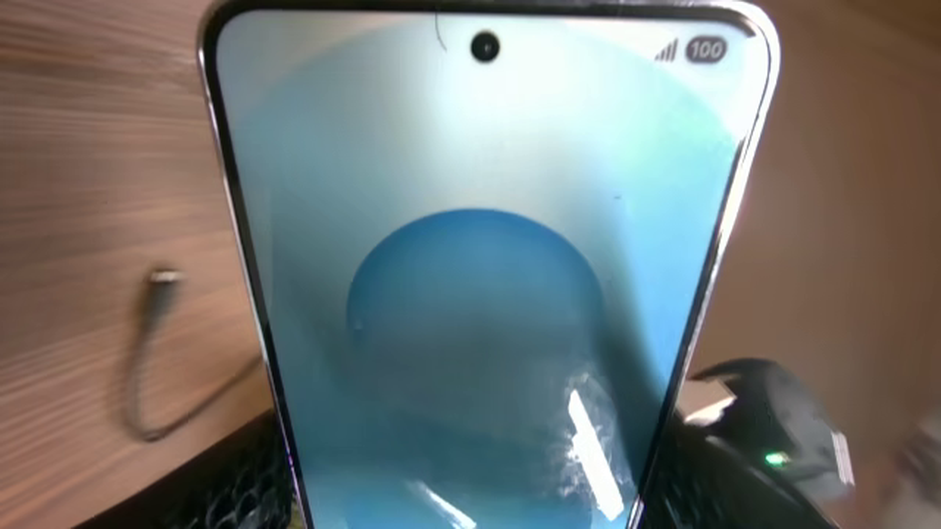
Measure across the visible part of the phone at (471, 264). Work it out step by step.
Physical size: about 7.2 cm
Edges: (244, 264), (716, 264)
Size in pixels = 716 - 244 = 472 px
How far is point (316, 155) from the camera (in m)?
0.066
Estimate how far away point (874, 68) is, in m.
0.676
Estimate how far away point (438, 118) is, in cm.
6.4
